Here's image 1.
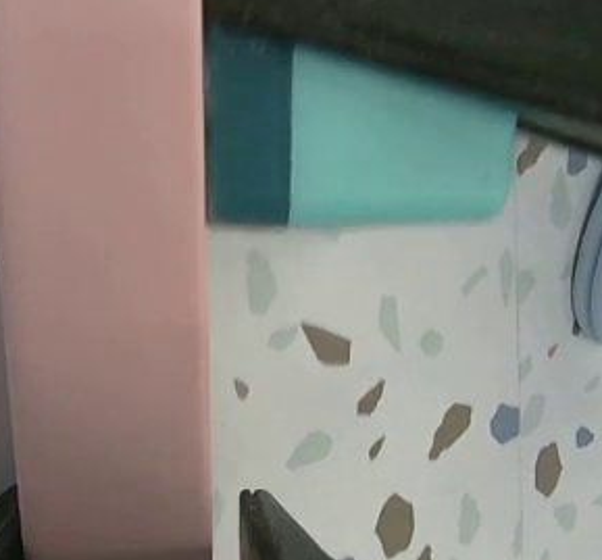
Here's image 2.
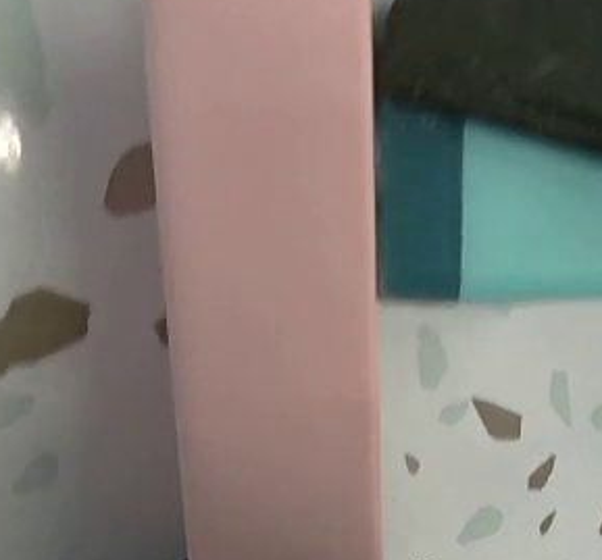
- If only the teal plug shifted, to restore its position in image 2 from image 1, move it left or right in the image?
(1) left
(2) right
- 2
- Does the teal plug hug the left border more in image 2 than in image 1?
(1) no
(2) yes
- 1
